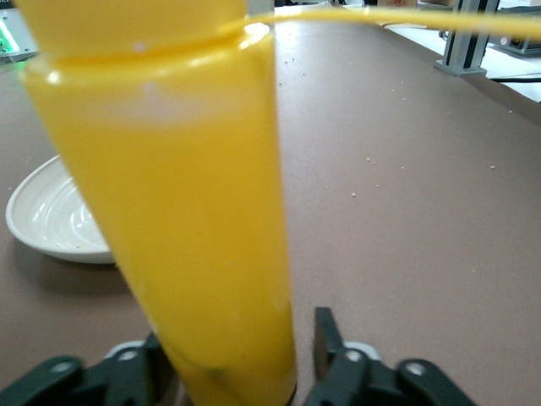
Question: camera to the spot at pixel (408, 383) distance pls
Answer: The camera is 3.9 inches from the spot at pixel (408, 383).

Question: Tell me the distance from the viewpoint to the spot at pixel (454, 92).
Answer: 16.3 inches from the camera.

Question: Please tell me the depth of the spot at pixel (134, 355) as seen from the camera.
Answer: Around 4.5 inches.

Question: which one is more distant the spot at pixel (76, 341) or the spot at pixel (330, 360)
Answer: The farther one is the spot at pixel (76, 341).

